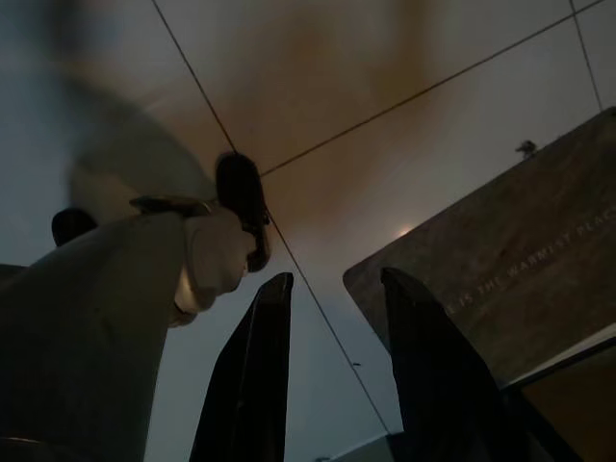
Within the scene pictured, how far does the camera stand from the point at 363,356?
2.183ft

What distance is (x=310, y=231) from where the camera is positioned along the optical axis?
61.4 cm

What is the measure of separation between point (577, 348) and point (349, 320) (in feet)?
1.317

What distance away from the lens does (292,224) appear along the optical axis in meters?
0.610

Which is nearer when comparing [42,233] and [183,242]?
[183,242]

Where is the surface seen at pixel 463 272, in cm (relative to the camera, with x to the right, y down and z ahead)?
(25.5, 7.7, 63.9)

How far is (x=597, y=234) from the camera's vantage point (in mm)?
631

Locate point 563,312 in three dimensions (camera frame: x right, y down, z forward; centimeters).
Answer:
(43.3, 14.6, 65.8)

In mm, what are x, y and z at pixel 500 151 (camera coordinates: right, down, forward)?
(296, -114, 600)

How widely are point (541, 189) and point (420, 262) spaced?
221 millimetres

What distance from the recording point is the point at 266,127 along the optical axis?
0.572 metres

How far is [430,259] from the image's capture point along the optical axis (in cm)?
63.3

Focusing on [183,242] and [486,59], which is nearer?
[183,242]

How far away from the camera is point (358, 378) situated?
67.3 cm

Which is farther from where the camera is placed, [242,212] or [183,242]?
[242,212]

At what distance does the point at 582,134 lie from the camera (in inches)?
23.56

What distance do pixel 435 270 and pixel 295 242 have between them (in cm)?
23.4

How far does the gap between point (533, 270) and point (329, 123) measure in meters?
0.413

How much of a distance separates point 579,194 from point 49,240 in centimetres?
82.2

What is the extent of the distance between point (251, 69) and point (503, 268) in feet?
1.648

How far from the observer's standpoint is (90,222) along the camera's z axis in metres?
0.578
